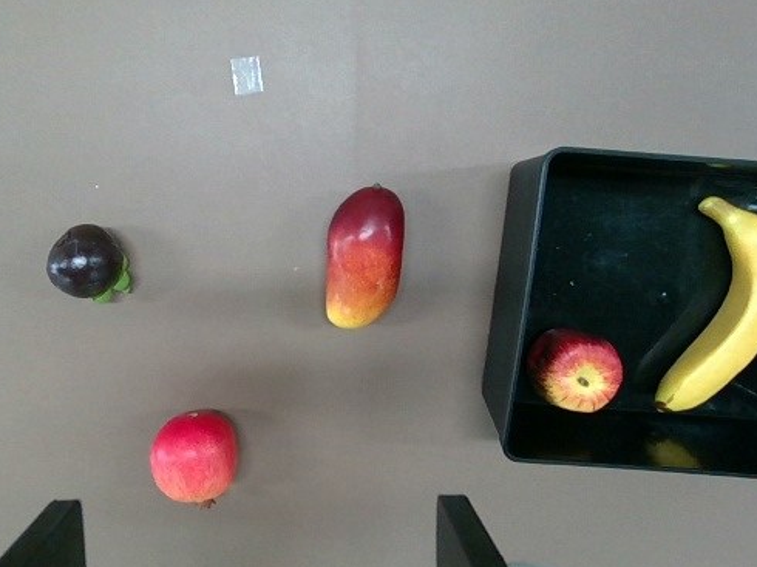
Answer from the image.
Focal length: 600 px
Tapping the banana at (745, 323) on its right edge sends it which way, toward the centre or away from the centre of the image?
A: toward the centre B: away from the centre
A
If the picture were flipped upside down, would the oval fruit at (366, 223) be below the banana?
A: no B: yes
B
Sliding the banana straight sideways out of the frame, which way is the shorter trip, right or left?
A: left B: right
B
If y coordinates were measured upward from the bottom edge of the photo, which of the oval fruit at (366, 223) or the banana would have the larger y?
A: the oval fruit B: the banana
A
